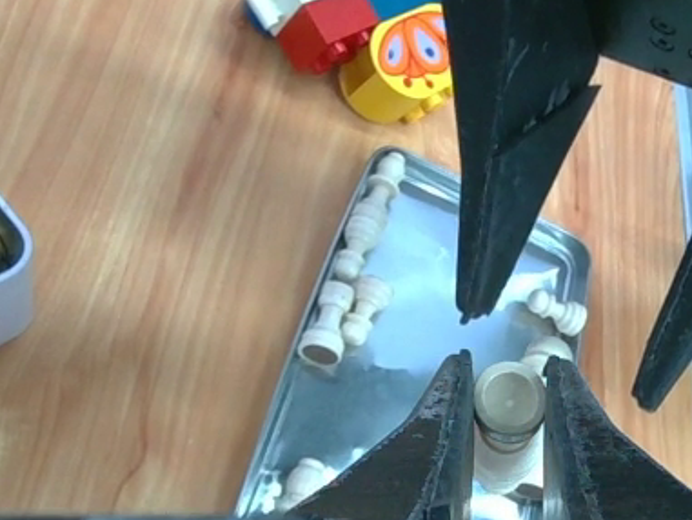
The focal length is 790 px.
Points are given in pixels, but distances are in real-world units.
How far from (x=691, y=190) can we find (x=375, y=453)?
0.402m

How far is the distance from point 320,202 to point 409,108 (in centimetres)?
6.2

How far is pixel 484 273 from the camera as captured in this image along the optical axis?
0.601ft

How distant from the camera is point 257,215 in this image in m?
0.343

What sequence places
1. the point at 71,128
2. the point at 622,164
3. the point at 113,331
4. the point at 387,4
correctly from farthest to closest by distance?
the point at 622,164
the point at 387,4
the point at 71,128
the point at 113,331

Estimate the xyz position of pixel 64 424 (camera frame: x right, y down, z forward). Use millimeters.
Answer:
(-91, 55, 286)

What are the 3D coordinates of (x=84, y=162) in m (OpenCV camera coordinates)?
(-0.097, -0.037, 0.330)

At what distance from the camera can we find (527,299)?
35.6cm

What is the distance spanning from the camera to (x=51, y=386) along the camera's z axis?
0.950 ft

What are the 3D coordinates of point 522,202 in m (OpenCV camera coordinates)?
(0.042, -0.014, 0.184)

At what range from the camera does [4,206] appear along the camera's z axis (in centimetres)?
25.9

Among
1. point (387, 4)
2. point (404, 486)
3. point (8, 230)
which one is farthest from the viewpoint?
point (387, 4)

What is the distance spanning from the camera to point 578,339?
358 millimetres

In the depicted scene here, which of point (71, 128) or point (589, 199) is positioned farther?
point (589, 199)

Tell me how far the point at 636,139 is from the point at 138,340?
297 mm

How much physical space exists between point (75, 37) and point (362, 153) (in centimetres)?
12.5

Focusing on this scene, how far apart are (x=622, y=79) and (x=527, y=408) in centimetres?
38.5

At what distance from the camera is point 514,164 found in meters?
0.172

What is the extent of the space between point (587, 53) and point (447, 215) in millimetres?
191

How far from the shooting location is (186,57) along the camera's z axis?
36.7cm

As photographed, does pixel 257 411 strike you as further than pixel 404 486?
Yes

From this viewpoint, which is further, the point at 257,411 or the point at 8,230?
the point at 257,411

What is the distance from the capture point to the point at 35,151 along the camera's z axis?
0.326 meters
